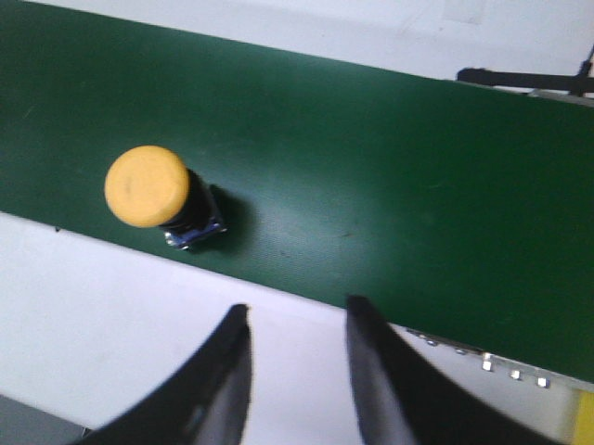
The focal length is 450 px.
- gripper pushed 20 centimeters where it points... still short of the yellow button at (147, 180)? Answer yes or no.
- no
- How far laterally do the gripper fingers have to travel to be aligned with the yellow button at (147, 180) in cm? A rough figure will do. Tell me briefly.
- Should be 7 centimeters to the left.
